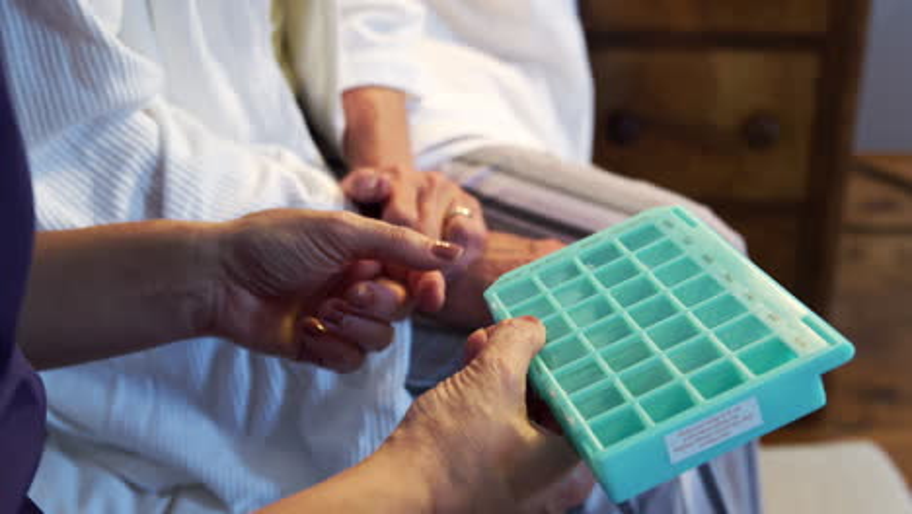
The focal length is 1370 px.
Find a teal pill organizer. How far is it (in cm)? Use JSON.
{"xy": [665, 347], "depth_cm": 83.1}
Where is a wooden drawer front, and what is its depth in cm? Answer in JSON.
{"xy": [708, 119], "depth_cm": 161.4}
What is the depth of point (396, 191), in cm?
107.3
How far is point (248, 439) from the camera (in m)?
1.02
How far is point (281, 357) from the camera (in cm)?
101.6
